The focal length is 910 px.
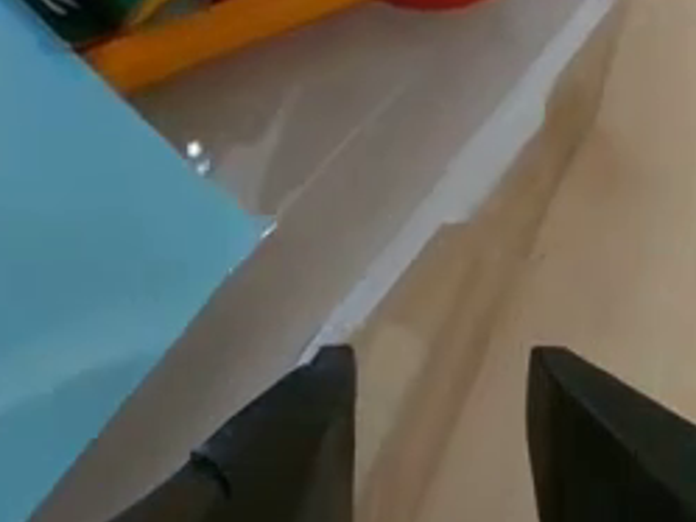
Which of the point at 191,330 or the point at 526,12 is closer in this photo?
the point at 191,330

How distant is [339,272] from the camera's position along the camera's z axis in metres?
0.149

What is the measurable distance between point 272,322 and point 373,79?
4.8cm

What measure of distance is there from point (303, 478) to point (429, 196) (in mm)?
94

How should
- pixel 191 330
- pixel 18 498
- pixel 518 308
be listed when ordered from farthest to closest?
pixel 518 308 → pixel 191 330 → pixel 18 498

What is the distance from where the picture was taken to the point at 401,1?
15.8 centimetres

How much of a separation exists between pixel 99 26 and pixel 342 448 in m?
0.071

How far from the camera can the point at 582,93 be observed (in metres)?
0.180

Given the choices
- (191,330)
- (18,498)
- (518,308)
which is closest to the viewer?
(18,498)

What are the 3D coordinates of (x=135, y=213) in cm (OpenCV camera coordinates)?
(-2.8, -0.6, 11.9)

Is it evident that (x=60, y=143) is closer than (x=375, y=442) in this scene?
Yes

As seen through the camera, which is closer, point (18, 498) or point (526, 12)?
point (18, 498)

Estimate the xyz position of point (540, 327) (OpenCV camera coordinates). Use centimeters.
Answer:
(3.5, 1.2, 16.2)

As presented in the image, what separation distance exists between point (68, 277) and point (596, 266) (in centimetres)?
9.9

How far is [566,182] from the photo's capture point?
17.3cm

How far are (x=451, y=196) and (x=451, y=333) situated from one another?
0.025m

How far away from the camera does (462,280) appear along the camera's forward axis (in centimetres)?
15.8

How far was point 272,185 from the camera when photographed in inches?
5.84

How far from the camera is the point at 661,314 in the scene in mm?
174

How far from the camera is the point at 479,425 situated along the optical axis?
153mm

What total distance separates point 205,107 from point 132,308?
1.70 inches

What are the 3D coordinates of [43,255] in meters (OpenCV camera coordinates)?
(-0.038, -0.001, 0.114)

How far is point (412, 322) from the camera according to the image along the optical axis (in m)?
0.153
